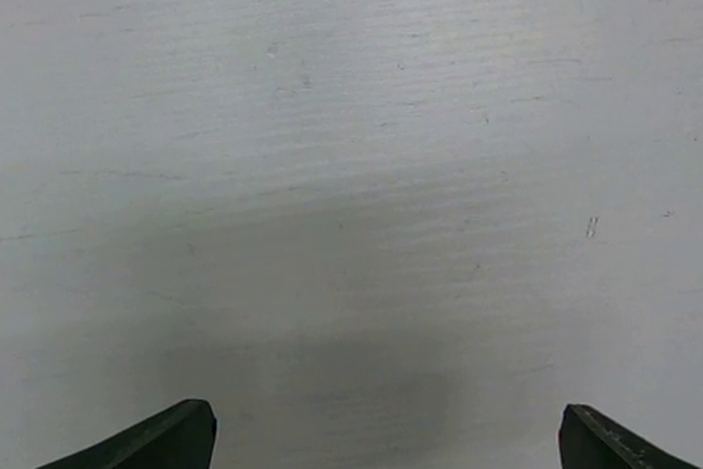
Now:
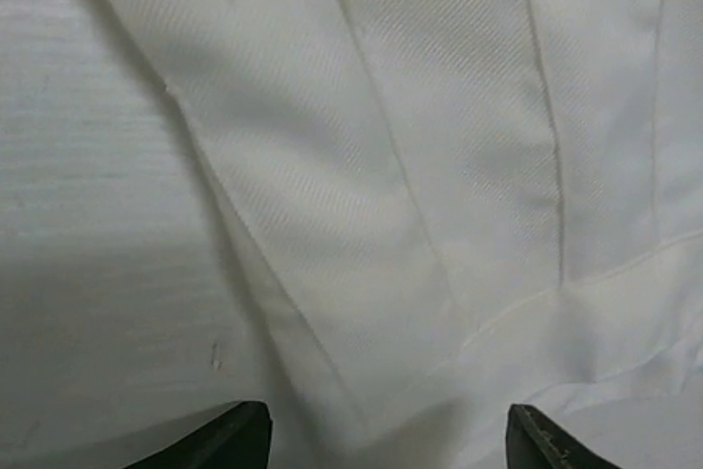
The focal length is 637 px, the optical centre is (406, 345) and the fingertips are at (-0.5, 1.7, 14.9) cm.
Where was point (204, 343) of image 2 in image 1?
[585, 220]
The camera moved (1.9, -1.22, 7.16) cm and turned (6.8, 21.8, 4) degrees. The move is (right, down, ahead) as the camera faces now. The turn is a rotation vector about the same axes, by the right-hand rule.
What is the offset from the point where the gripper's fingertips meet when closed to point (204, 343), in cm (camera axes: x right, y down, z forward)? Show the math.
In image 1: (585, 220)
Lens distortion: small
With the camera's turn undone = (585, 220) rotated by (-6.8, -21.8, -4) degrees = (331, 297)
Parallax in x = 331 - 204 = 127 px
Pixels from centre = 331 - 406 = -75 px
Depth = (focal length * move right - pixels from centre * move ahead) / parallax = (637 * 1.9 - (-75) * 7.16) / 127 = (1210.3 - (-537)) / 127 = 1747.3 / 127 = 13.8 cm
Right of the camera = (x - centre x) * depth / focal length = (204 - 406) * 13.8 / 637 = -4.4 cm
Down from the camera = (y - centre y) * depth / focal length = (343 - 345) * 13.8 / 637 = 0.0 cm
Offset = (right, down, depth) - fingertips = (-4.4, 0.0, 13.8) - (-0.5, 1.7, 14.9) = (-3.9, -1.7, -1.1) cm
Is that point where the fingertips would close? no
